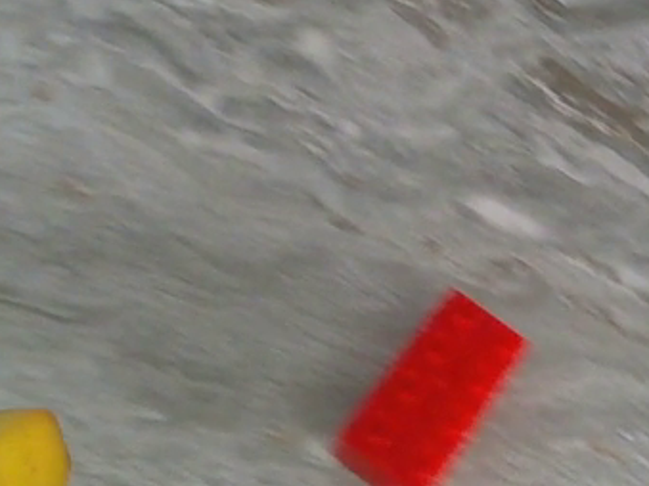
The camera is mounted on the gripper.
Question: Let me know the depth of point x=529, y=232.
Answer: The camera is 291 mm from point x=529, y=232.

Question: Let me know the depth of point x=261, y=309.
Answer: The camera is 264 mm from point x=261, y=309.

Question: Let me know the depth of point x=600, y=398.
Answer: The camera is 260 mm from point x=600, y=398.

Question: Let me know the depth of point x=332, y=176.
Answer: The camera is 294 mm from point x=332, y=176.

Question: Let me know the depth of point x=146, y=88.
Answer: The camera is 304 mm from point x=146, y=88.

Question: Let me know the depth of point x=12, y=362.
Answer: The camera is 247 mm from point x=12, y=362.

